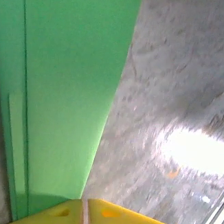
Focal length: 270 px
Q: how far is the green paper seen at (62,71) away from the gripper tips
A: 5.1 centimetres.
